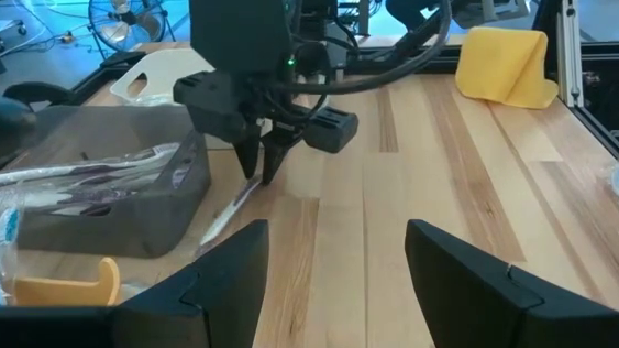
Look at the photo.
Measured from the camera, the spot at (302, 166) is 16.0 inches away.
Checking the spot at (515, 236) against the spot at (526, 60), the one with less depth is the spot at (515, 236).
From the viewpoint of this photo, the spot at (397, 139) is 17.2 inches away.
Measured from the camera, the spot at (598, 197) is 13.3 inches away.
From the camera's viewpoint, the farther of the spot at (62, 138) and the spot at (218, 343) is the spot at (62, 138).
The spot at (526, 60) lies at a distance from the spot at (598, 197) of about 8.3 inches.
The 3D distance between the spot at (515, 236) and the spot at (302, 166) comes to 8.7 inches.
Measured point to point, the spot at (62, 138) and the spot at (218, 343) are 16.8 inches apart.
